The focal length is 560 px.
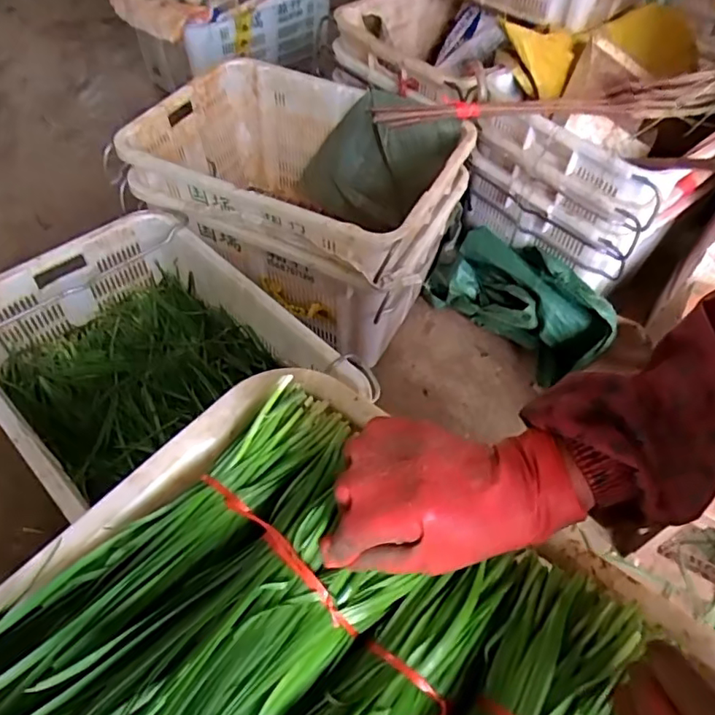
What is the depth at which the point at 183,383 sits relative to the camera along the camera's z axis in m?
1.019

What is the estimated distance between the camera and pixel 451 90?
1218 mm

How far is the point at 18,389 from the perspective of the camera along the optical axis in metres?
0.994

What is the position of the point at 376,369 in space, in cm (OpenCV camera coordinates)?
(4.5, 2.9, 134.3)

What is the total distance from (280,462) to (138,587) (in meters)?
0.121

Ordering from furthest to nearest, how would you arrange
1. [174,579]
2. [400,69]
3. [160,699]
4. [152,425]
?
1. [400,69]
2. [152,425]
3. [174,579]
4. [160,699]

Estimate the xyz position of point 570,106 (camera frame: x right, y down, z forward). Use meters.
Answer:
(0.445, -0.523, 1.168)

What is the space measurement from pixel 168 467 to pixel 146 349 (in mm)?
746

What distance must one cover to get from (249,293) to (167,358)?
22.0cm

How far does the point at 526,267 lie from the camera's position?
127.1 cm

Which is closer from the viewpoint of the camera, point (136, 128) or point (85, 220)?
point (136, 128)

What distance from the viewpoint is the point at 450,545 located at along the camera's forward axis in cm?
31.3

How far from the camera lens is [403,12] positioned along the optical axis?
1.491m

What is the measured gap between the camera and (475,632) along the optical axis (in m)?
0.356

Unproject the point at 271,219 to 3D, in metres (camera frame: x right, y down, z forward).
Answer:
(-0.163, -0.259, 1.053)

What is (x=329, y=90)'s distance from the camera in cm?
128.4

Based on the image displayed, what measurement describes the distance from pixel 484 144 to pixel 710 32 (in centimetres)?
137.8

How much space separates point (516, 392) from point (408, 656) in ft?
3.423

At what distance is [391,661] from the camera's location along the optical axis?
1.129 feet

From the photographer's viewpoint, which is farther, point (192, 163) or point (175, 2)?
point (175, 2)

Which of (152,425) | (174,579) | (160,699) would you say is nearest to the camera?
(160,699)

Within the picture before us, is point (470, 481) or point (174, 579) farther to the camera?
point (174, 579)

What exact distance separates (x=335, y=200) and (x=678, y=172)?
0.739 metres
